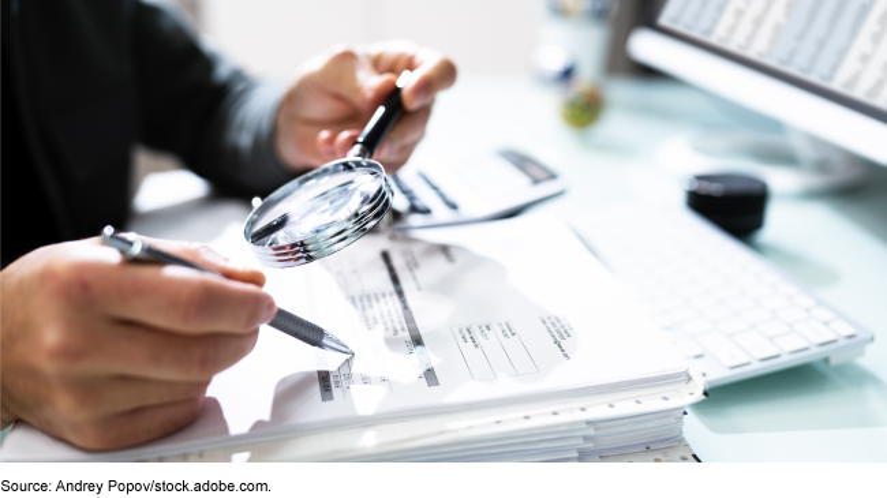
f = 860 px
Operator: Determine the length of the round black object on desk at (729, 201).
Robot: approx. 6.8 cm
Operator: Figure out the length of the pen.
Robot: approx. 14.7 cm
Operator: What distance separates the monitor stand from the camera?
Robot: approx. 88.0 cm
